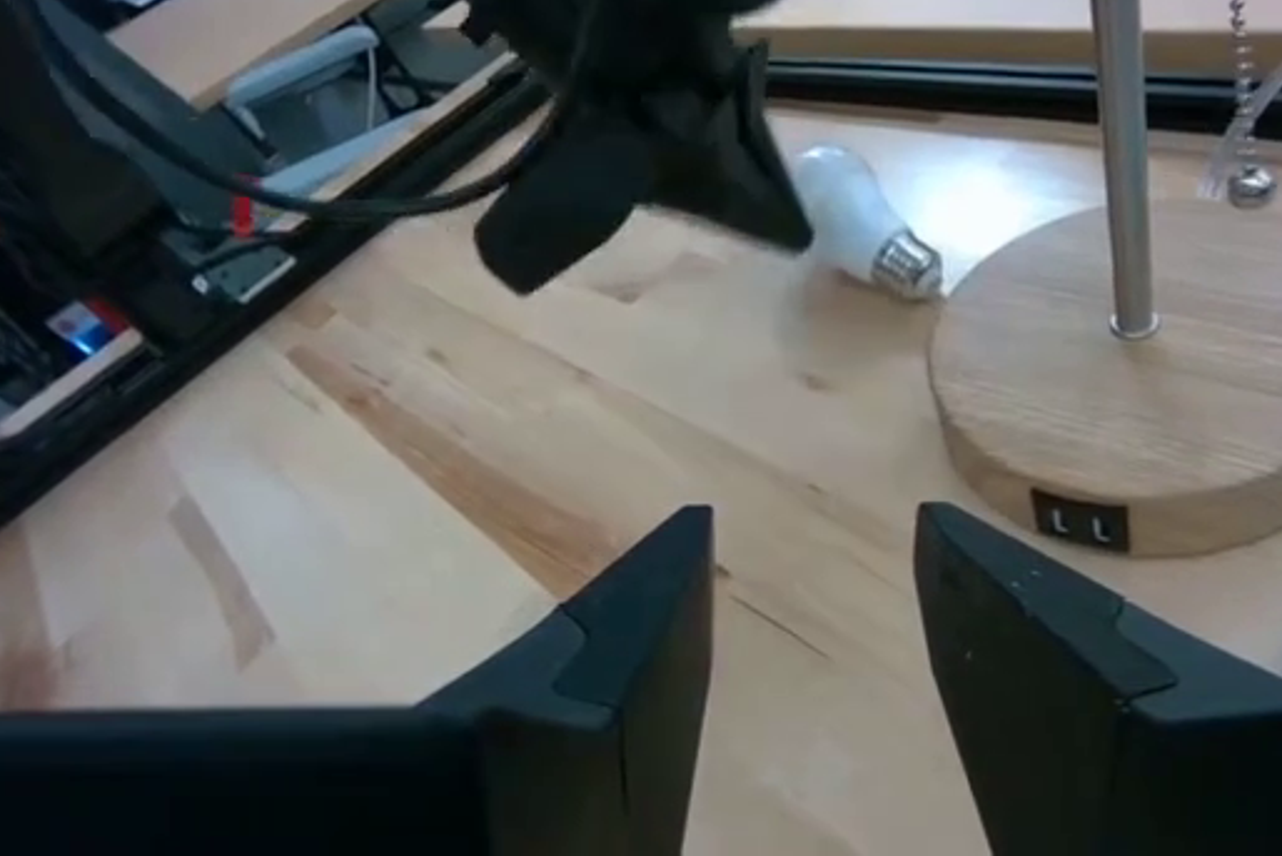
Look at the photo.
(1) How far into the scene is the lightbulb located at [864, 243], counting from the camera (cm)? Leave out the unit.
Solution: 36
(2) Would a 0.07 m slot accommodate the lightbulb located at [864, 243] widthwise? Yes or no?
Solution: Yes.
